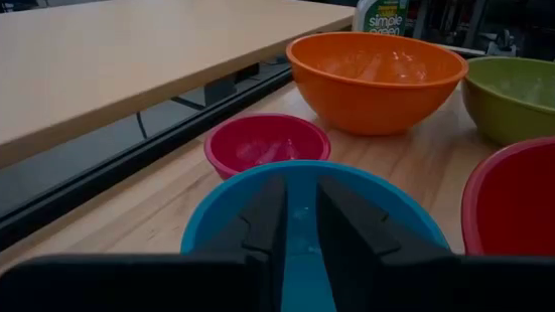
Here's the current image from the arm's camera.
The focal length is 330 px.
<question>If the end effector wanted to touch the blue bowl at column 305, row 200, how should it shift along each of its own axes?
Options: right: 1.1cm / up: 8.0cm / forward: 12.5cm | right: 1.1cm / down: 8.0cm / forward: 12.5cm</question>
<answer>right: 1.1cm / down: 8.0cm / forward: 12.5cm</answer>
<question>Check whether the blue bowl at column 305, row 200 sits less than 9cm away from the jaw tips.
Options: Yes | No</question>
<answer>No</answer>
